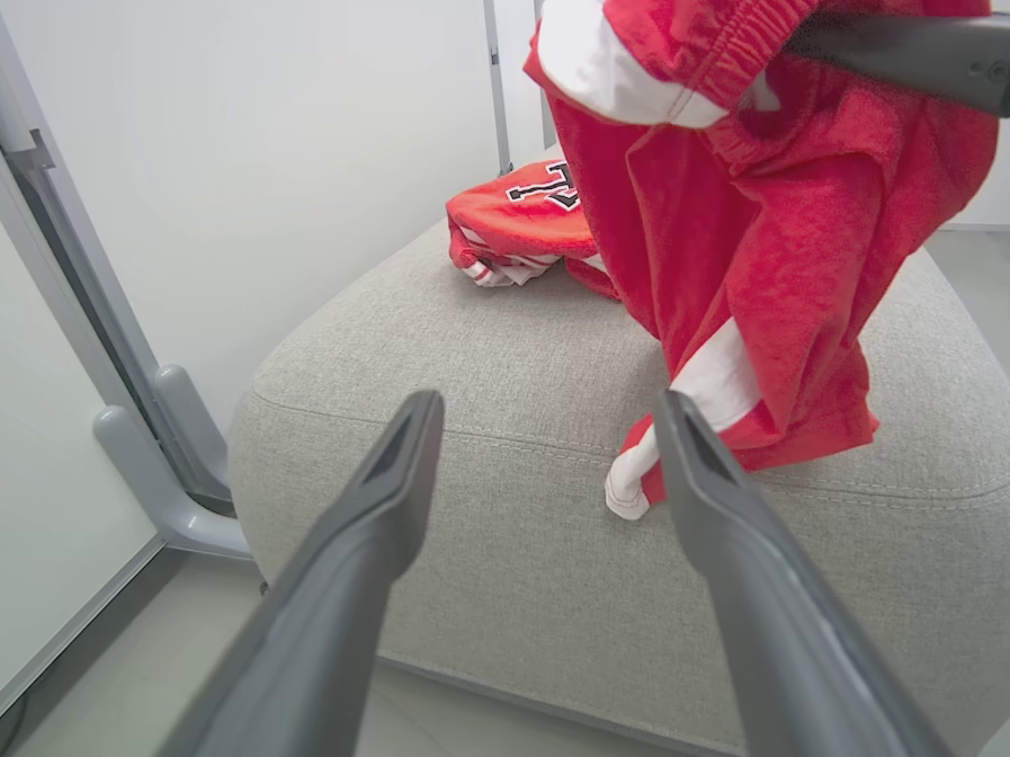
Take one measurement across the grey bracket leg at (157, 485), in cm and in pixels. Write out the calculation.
Real size ≈ 19.8 cm
Edges: (94, 419), (223, 555)
Size in pixels = √((223 − 94)² + (555 − 419)²) = 187 px
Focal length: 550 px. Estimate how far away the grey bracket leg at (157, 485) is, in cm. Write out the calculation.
Distance = focal length × real size ÷ size in pixels = 550 × 19.8 ÷ 187 = 58.2 cm
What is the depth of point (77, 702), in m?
0.528
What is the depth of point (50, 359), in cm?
49.5
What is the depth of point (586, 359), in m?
0.343
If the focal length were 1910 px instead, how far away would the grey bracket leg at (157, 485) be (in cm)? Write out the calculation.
Distance = focal length × real size ÷ size in pixels = 1910 × 19.8 ÷ 187 = 202.2 cm
